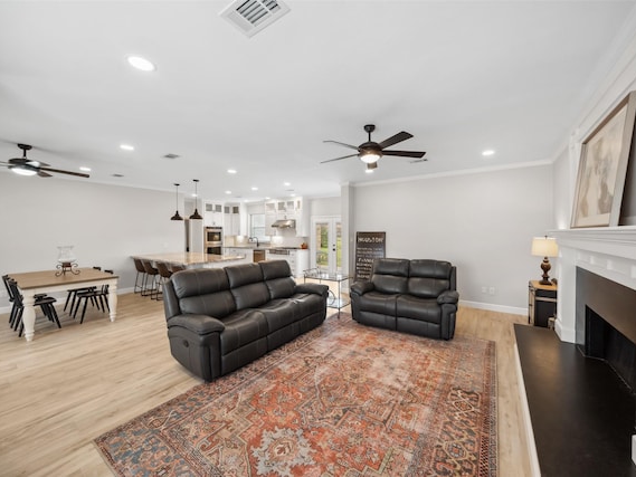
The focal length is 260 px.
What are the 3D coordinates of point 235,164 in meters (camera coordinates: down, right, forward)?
(-1.35, -1.49, 4.86)

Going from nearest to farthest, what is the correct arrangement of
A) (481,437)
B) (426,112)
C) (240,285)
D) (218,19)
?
(218,19)
(481,437)
(426,112)
(240,285)

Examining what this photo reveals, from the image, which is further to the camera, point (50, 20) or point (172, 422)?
point (172, 422)

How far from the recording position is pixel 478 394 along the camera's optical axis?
2339 mm

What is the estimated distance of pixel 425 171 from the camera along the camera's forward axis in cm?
513

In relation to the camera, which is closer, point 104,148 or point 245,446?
point 245,446

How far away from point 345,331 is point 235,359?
67.1 inches

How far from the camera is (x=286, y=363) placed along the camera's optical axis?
3002 mm

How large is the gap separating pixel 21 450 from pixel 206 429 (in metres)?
1.24

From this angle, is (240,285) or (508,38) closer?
(508,38)

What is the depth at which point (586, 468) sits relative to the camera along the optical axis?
125cm

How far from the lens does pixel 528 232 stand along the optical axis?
4380 mm

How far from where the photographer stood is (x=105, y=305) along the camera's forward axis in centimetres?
562

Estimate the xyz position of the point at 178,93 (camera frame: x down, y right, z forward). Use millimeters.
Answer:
(-1318, -1254, 2431)

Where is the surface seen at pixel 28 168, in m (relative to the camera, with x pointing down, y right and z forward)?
(-0.92, -3.76, 3.60)

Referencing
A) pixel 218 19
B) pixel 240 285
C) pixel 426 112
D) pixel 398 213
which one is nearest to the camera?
pixel 218 19

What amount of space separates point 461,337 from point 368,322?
4.31 ft

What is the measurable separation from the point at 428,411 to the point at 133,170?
628cm

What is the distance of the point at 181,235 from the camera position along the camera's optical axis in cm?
805

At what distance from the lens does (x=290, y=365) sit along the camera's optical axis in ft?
9.68

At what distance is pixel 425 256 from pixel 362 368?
134 inches

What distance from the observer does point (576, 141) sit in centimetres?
275

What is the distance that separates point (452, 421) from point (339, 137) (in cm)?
318
